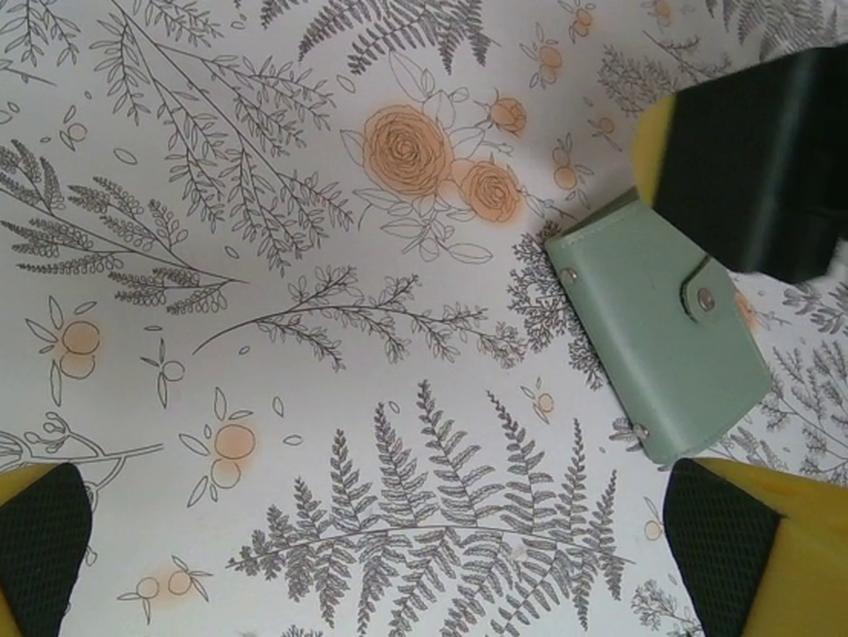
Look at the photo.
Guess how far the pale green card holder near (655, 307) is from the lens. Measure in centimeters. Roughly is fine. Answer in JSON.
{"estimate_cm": 25}
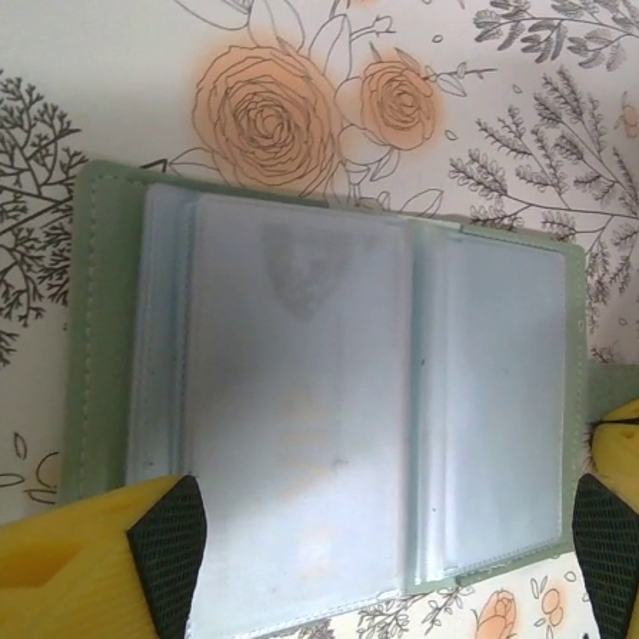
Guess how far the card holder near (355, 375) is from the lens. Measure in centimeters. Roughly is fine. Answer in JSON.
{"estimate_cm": 14}
